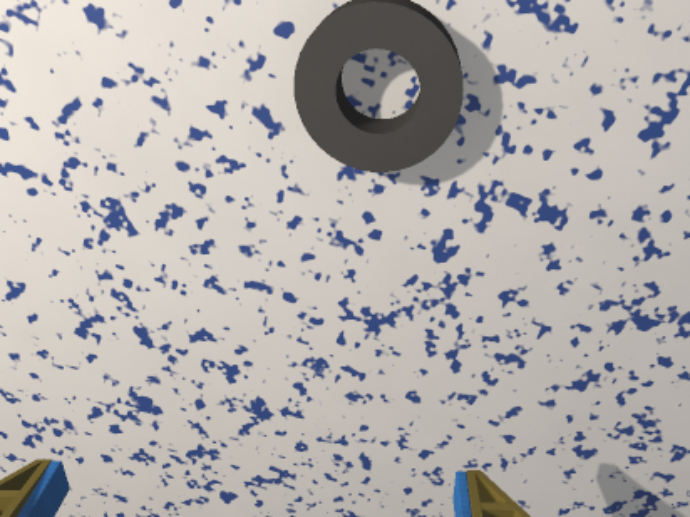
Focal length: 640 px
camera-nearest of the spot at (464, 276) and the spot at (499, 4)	The spot at (499, 4).
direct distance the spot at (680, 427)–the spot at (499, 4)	9.3 inches.
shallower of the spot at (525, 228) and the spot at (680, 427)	The spot at (525, 228).
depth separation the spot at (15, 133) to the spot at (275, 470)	3.4 inches.
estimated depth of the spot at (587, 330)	12.0 inches.
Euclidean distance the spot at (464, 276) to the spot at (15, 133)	8.2 inches.
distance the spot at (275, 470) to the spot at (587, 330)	7.7 inches.
